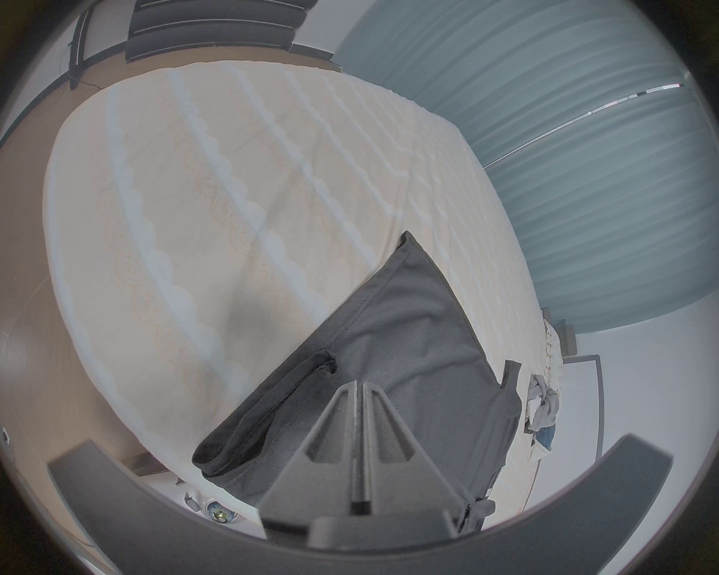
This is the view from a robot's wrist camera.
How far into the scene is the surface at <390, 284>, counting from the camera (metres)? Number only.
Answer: 0.192
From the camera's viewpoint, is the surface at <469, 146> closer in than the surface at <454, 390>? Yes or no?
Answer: No.
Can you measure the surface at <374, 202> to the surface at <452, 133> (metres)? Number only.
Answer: 0.911
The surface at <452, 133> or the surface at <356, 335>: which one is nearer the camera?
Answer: surface at <356, 335>
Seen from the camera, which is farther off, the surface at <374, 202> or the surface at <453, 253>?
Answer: surface at <453, 253>
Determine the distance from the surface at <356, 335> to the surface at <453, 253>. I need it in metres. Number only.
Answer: 0.247
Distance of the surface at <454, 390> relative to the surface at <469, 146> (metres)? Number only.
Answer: 1.252
